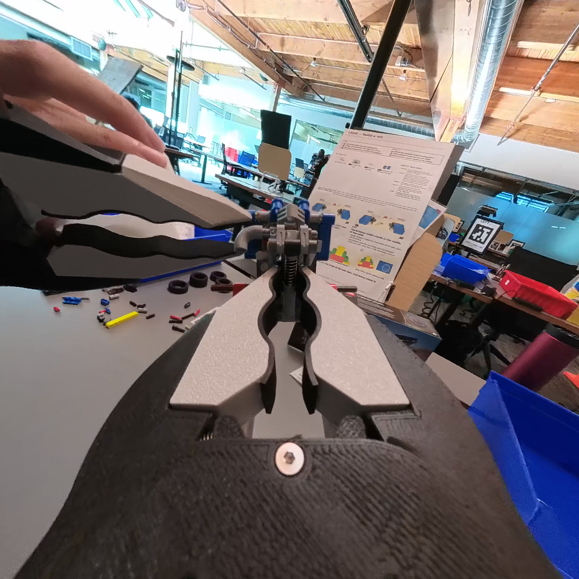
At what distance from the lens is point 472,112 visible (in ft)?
13.08

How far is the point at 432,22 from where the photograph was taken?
259.0cm

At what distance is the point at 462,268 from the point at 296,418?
1634 mm

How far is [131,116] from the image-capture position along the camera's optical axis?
0.13 metres

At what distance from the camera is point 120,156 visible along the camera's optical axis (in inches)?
4.14

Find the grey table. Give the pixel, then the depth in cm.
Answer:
[62, 376], 32.4 cm

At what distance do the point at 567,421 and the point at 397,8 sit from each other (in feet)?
3.74

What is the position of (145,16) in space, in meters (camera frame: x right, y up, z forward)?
(-2.551, 4.853, 4.312)

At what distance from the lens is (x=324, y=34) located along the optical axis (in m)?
4.78

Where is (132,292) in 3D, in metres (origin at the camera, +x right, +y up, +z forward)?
(-0.333, -0.007, 0.516)

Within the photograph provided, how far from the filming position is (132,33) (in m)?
4.43

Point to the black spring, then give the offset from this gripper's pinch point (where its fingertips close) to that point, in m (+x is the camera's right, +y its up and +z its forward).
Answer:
[286, 266], offset (-0.001, -0.002, -0.025)

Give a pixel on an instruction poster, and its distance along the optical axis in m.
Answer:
(376, 203), 0.592 m

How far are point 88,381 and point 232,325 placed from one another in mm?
363

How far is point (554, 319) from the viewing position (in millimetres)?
1330

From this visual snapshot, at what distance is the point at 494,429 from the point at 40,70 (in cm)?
60.4

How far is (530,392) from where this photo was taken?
45.3 centimetres

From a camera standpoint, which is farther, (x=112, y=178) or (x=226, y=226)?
(x=226, y=226)

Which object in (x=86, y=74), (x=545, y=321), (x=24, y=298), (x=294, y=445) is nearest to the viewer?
(x=294, y=445)

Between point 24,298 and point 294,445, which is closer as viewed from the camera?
point 294,445
